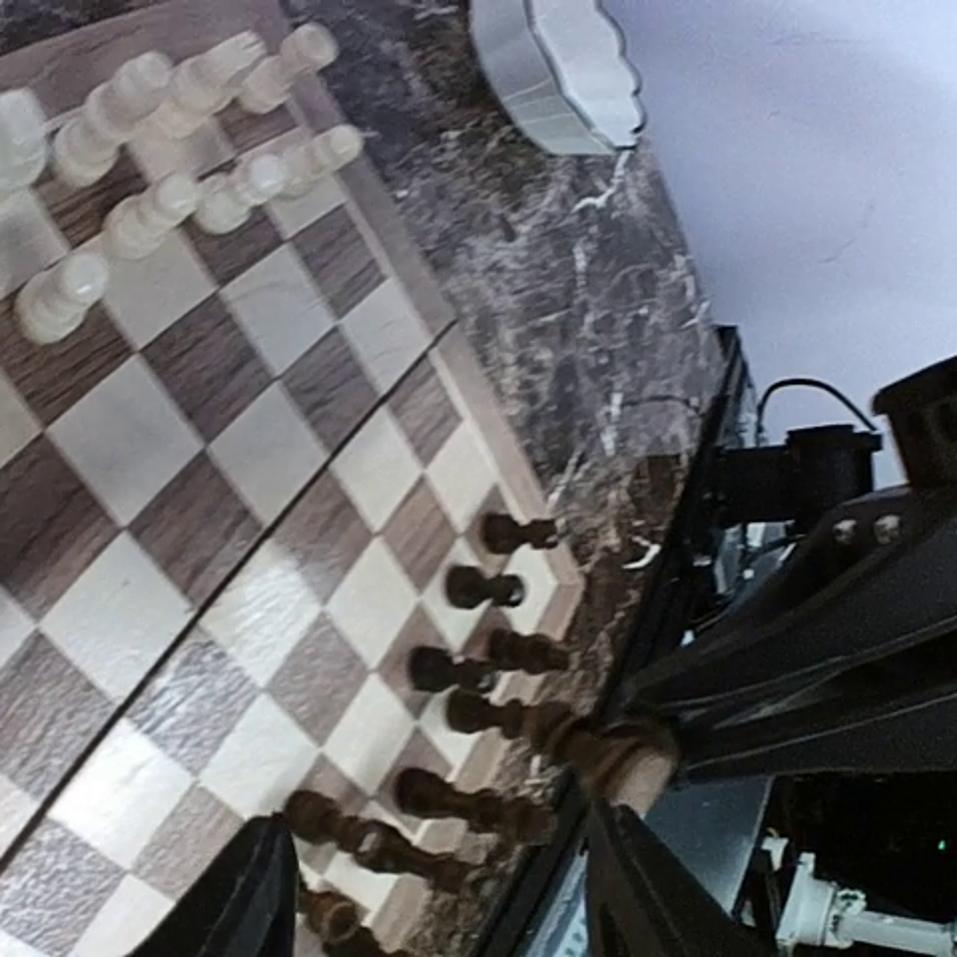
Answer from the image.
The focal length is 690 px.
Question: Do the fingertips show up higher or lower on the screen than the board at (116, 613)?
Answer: lower

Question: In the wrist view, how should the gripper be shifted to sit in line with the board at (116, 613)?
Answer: 0.07m to the left, then 0.00m up

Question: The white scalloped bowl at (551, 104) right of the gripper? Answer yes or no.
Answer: yes

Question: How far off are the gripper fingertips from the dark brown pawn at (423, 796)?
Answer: approximately 0.12m

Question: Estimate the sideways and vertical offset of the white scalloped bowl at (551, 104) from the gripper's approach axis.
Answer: 0.06m to the right, then 0.14m up

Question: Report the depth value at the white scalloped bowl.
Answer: approximately 0.31m

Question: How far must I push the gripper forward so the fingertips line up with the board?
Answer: approximately 0.06m

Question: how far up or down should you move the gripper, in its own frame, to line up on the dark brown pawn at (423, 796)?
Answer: 0.09m down

